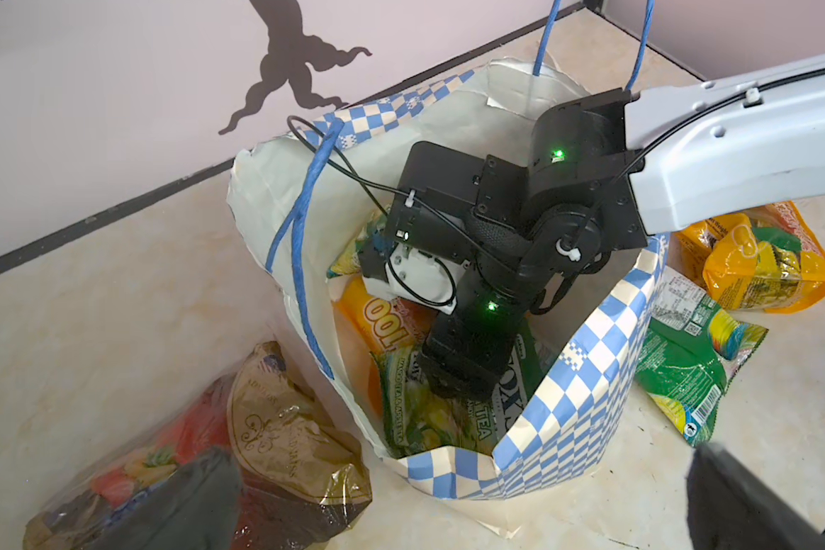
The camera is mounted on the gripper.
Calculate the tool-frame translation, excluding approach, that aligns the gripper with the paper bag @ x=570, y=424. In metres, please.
It's 0.059 m to the right and 0.110 m down.
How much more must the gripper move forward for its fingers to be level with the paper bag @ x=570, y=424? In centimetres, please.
About 10.4 cm.
